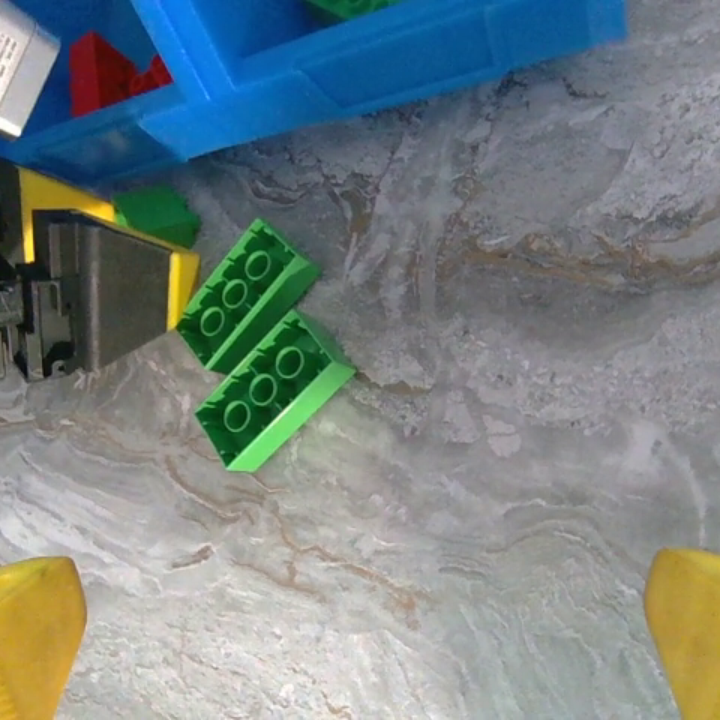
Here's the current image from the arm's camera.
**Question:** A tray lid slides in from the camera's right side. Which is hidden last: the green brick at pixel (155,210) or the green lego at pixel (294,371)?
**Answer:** The green brick.

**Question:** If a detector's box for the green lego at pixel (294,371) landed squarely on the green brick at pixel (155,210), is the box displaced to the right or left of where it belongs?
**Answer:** Left.

